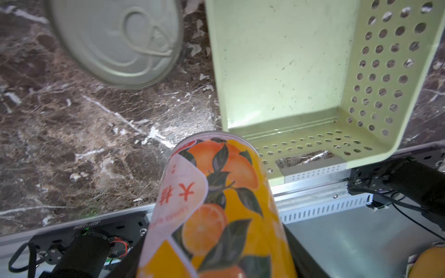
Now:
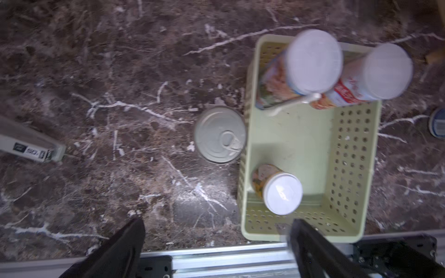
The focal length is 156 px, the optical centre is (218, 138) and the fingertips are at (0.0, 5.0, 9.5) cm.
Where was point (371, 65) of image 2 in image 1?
out of view
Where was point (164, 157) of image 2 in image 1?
[88, 97]
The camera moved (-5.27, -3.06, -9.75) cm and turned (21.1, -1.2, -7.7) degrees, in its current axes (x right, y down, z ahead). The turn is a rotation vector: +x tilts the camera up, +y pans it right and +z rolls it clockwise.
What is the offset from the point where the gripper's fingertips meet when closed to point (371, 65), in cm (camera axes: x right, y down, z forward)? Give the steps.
In image 1: out of view, so can't triangulate
Depth ≈ 20.0 cm
Right of the camera ≈ 19.7 cm
Down from the camera ≈ -8.8 cm
Offset = (right, down, depth) - fingertips = (19.7, -8.8, 20.0) - (0.0, 5.0, 9.5) = (19.7, -13.8, 10.5) cm
Between the fingers? no
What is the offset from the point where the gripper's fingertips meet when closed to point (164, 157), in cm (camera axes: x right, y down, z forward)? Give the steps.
In image 1: (88, 97)
Lens distortion: small
Without the rotation = (88, 97) rotated by (-21.1, 1.2, 7.7) degrees = (102, 140)
Shift in x = 102 - 164 = -62 px
Pixels from centre = 102 - 218 = -116 px
Depth = (focal length · move right - pixels from centre · move ahead) / shift = (156 · (-5.27) - (-116) · (-9.75)) / (-62) = (-822.12 - 1131) / (-62) = -1953.12 / (-62) = 31.5 cm
Right of the camera = (x - centre x) · depth / focal length = (164 - 218) · 31.5 / 156 = -10.9 cm
Down from the camera = (y - centre y) · depth / focal length = (157 - 138) · 31.5 / 156 = 3.8 cm
Offset = (right, down, depth) - fingertips = (-10.9, 3.8, 31.5) - (0.0, 5.0, 9.5) = (-10.9, -1.2, 22.0) cm
Between the fingers? no
